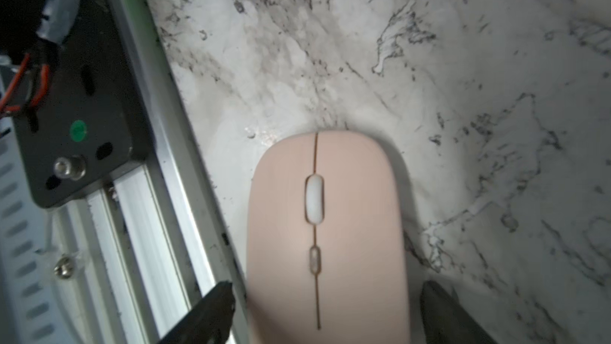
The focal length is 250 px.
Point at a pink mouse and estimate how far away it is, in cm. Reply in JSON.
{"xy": [327, 235], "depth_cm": 8.9}
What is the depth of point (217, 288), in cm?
8.9
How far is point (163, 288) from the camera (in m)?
0.121
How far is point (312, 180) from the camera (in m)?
0.092
